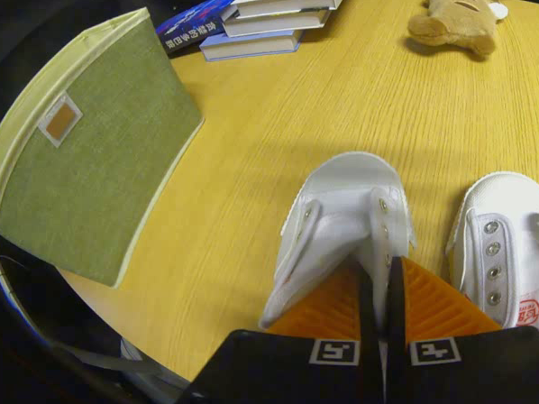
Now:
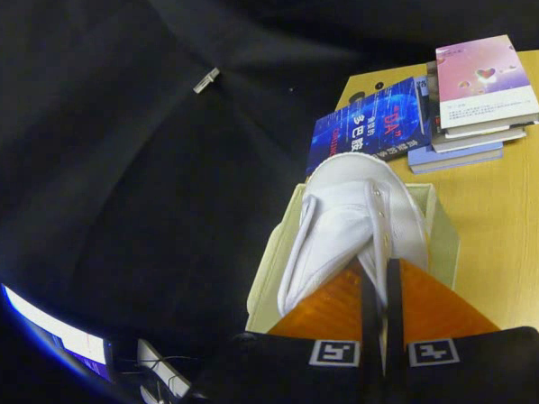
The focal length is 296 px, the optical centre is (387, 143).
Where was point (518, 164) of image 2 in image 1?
[308, 59]
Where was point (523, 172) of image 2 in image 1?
[305, 66]
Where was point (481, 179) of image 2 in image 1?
[259, 70]
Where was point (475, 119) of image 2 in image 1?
out of view
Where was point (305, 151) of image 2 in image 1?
hidden
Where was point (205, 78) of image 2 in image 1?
out of view
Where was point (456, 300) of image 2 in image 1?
on the gripper
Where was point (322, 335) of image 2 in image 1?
on the gripper
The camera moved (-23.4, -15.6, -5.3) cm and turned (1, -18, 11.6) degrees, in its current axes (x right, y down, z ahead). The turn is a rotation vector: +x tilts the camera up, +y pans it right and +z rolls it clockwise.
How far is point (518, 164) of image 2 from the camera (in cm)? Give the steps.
In image 1: (308, 59)
Lens distortion: too large to triangulate
Depth ≈ 46.7 cm
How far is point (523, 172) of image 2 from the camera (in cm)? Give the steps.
In image 1: (305, 66)
Lens distortion: too large to triangulate
Depth ≈ 45.4 cm
